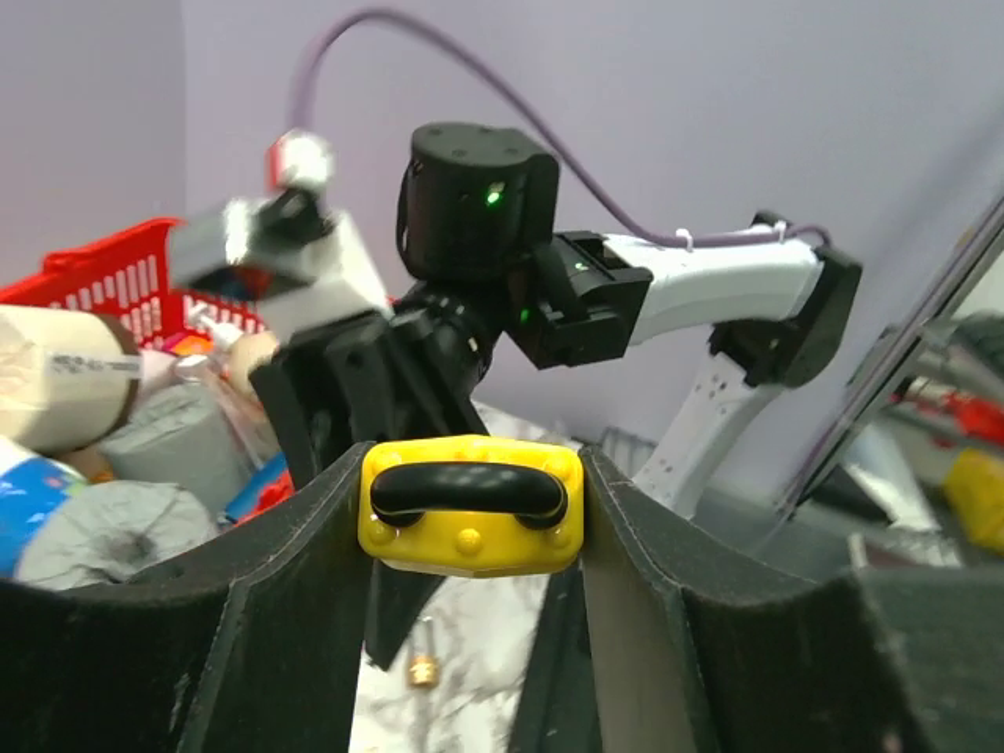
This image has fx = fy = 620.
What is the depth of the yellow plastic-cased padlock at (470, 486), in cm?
12.4
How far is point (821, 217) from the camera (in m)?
0.74
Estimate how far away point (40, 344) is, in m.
0.44
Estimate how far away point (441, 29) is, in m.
0.74
